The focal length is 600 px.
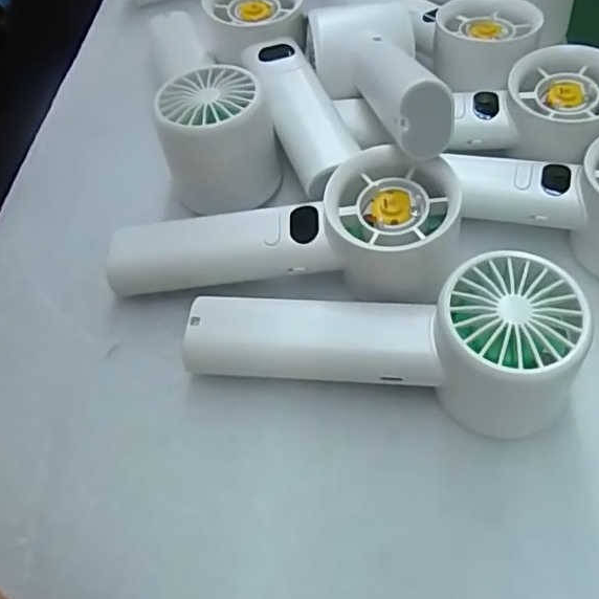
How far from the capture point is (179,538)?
0.237 meters

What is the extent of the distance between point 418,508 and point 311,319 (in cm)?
8.3

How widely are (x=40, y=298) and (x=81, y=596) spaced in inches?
5.10

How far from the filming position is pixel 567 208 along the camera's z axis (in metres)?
0.269

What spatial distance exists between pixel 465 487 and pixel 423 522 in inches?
0.83

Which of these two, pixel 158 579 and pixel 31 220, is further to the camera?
pixel 31 220

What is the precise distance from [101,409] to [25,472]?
1.37 inches

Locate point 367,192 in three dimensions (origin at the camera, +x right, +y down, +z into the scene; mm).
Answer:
(30, -49, 262)

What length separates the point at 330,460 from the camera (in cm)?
25.0

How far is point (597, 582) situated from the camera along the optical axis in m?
0.223

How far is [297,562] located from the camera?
23.3 cm

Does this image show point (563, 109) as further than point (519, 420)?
Yes

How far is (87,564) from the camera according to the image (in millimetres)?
234

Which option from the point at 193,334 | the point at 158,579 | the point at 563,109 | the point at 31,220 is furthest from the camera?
the point at 31,220

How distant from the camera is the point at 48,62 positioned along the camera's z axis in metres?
0.651

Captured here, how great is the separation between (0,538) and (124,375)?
7.2 centimetres

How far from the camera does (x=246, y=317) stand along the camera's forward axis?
257mm

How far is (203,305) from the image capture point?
262 millimetres

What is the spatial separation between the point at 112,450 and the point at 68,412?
0.089ft

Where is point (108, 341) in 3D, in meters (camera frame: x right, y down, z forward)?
(-0.086, 0.017, 0.282)

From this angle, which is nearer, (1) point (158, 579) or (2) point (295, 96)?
(1) point (158, 579)

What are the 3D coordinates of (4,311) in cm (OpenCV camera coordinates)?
(-13.6, 0.4, 28.8)

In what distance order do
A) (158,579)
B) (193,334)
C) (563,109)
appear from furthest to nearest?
(563,109) → (193,334) → (158,579)
